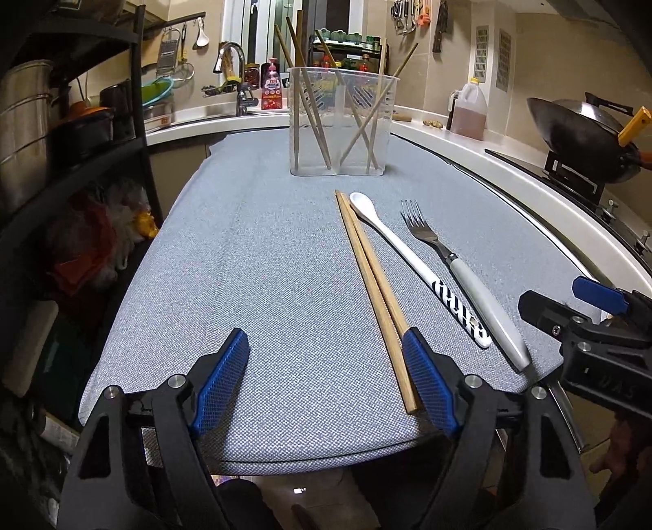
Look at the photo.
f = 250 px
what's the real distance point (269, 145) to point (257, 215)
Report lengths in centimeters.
34.0 centimeters

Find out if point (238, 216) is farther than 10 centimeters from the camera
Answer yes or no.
Yes

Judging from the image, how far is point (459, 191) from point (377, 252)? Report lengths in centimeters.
24.0 centimeters

